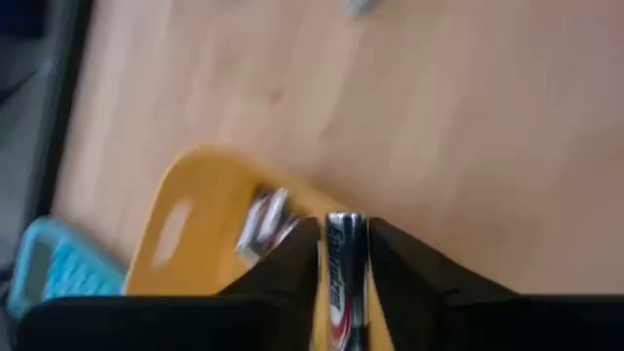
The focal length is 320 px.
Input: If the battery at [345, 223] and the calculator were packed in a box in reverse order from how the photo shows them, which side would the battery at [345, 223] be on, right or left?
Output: Left
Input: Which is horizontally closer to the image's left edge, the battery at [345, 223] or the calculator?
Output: The calculator
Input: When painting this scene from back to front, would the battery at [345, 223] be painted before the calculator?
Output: No
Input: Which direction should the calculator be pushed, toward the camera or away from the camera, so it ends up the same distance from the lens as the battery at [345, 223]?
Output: Toward the camera
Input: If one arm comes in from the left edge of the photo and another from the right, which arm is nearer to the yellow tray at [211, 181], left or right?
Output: Left
